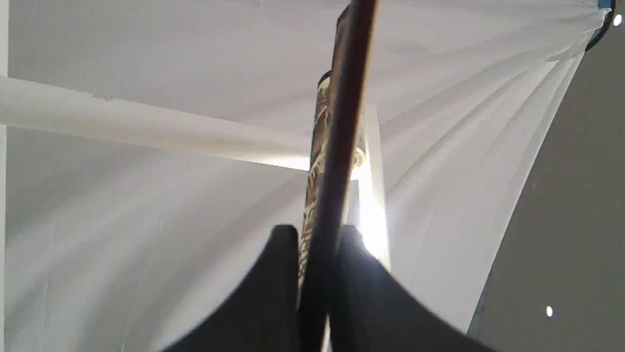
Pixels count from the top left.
Give the depth of the point at (408, 161) relative to the camera. Roughly is fine. 4 ft
Tell me the distance between the point at (525, 323) and the point at (108, 199). Roughly is fine. 8 ft
Estimate the camera's range to the point at (536, 211). Roughly is fine. 8 ft
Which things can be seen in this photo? A draped white sheet, a white pole, a long dark reddish-brown object, a patterned tan and black object, dark gripper fingers and some small bright lights.
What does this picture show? Blurry dark gripper fingers and a long dark object are seen in front of a white sheet and a white pole, with a dark grey area dotted with small lights to the right.
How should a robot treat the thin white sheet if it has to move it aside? It should pinch an edge gently and draw it aside slowly so the sheet doesn't tear or snag.
